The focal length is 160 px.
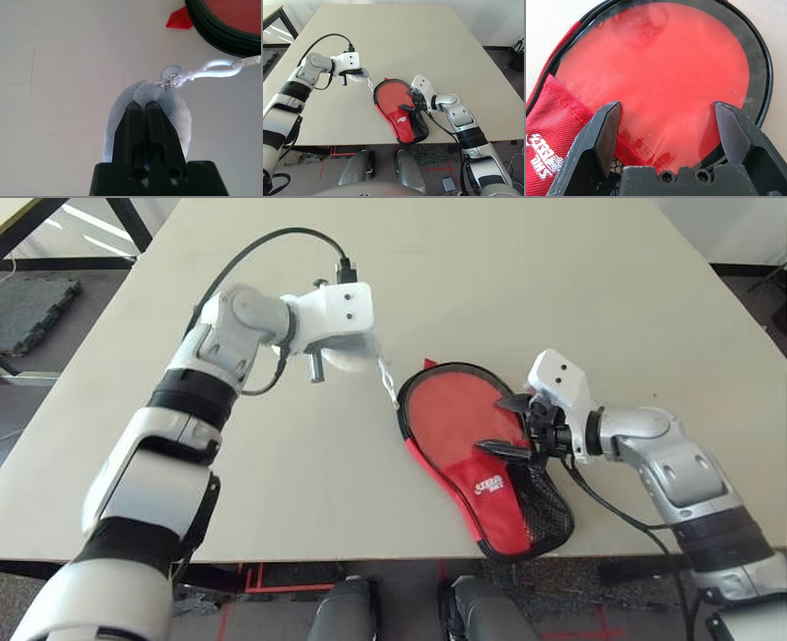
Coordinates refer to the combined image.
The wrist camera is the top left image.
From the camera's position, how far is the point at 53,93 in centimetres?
29.6

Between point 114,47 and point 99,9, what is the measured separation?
0.08 metres

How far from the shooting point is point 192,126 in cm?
17.1

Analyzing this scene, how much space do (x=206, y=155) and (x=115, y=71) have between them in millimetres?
153

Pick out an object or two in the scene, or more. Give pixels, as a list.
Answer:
- charm [118,118]
- white cord [212,73]

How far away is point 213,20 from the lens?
156 mm

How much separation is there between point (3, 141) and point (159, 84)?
1.383 feet

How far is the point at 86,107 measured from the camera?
0.25m

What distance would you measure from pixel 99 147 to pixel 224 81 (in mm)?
179

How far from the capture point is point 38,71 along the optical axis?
32.9 cm

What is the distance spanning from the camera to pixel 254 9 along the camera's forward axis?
0.15 metres

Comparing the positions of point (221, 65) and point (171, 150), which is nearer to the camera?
point (171, 150)

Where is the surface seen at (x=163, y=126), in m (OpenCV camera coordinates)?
(0.018, 0.015, 0.090)

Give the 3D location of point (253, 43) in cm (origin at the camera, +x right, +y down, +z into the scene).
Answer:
(10.4, -4.8, 13.6)

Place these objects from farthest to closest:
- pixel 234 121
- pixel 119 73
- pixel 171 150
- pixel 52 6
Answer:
1. pixel 52 6
2. pixel 119 73
3. pixel 234 121
4. pixel 171 150

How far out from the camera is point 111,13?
0.24 meters

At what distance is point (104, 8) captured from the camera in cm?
25.3

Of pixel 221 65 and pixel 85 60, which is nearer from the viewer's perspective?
pixel 221 65
